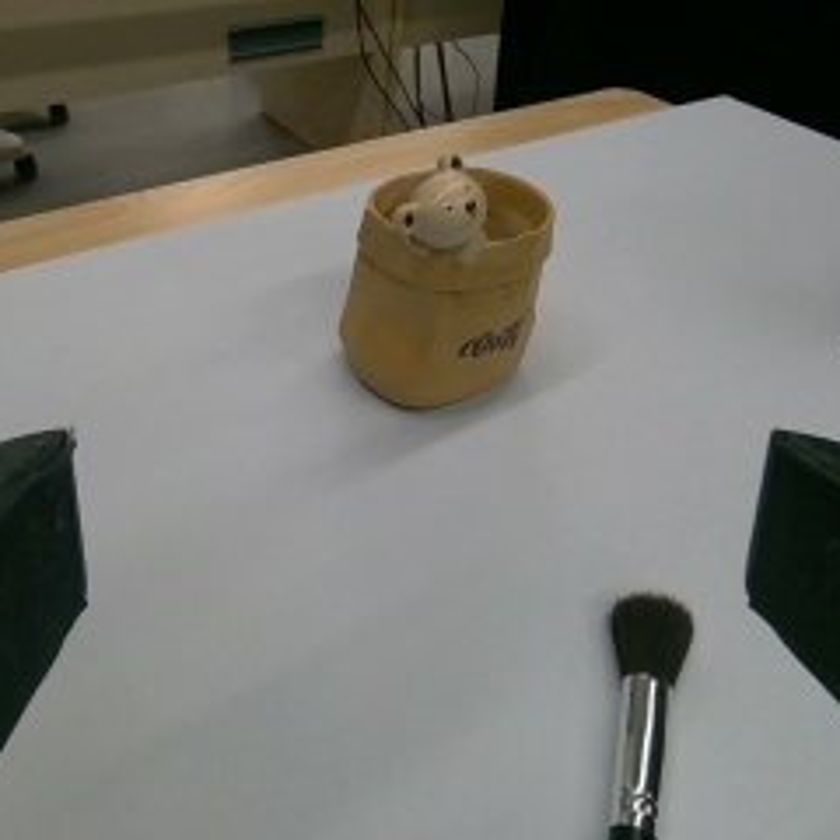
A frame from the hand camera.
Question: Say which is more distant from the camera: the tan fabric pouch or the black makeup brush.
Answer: The tan fabric pouch.

